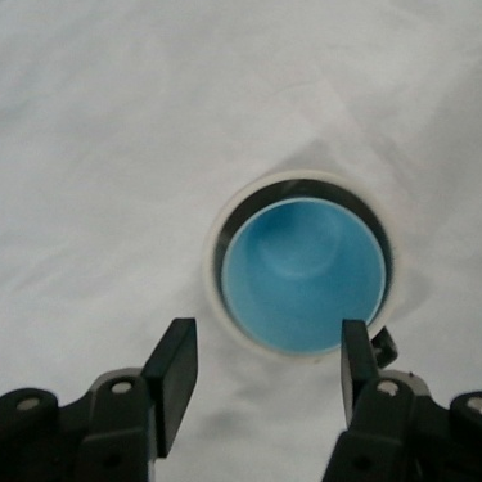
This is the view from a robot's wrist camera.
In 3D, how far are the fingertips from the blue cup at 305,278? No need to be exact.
about 13 centimetres
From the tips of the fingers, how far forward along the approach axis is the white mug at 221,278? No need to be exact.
about 7 centimetres
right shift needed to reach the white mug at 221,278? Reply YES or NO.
NO
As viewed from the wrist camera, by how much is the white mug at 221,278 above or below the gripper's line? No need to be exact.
up by 1 centimetre
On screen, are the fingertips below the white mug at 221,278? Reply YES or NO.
YES
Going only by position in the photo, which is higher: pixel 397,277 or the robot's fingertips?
pixel 397,277
